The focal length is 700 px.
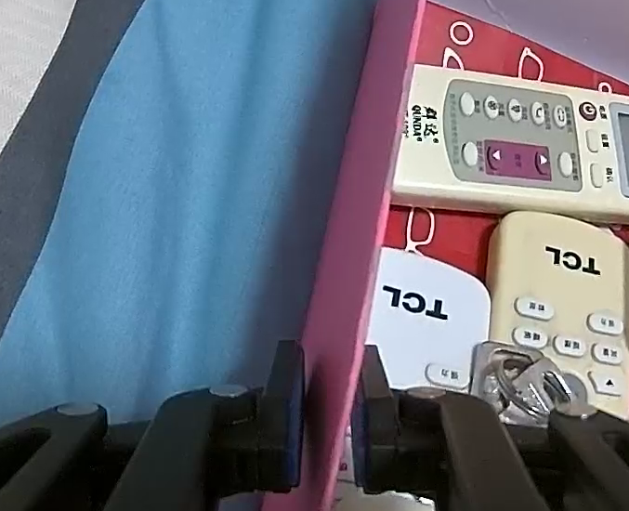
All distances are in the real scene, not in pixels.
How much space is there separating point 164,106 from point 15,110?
5.5 centimetres

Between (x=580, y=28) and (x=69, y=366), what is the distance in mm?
237

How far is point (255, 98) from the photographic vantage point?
9.99 inches

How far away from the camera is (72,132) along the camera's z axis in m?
0.23

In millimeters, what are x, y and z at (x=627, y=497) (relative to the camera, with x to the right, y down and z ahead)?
(35, 28, 70)

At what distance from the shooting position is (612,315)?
0.22 meters

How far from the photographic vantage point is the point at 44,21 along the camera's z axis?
0.25 m

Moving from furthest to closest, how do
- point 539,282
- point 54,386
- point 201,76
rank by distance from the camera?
1. point 201,76
2. point 539,282
3. point 54,386

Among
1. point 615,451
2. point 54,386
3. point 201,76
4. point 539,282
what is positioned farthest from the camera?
point 201,76

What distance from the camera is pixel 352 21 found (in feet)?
0.91

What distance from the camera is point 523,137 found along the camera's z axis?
0.24 m

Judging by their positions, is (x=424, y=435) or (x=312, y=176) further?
(x=312, y=176)

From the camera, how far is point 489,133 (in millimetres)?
235

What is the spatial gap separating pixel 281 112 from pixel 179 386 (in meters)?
0.11

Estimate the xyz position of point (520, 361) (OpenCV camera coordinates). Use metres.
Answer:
(0.063, 0.033, 0.204)

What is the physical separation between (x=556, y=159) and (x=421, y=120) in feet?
0.17

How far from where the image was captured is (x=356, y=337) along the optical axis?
0.400 ft

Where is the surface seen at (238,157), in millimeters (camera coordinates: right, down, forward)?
(-27, -34, 242)

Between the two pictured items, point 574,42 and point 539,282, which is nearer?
point 539,282

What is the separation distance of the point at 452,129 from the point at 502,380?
8.9 centimetres

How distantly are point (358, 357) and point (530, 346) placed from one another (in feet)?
0.37

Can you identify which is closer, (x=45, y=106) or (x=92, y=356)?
(x=92, y=356)

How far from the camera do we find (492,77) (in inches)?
9.57
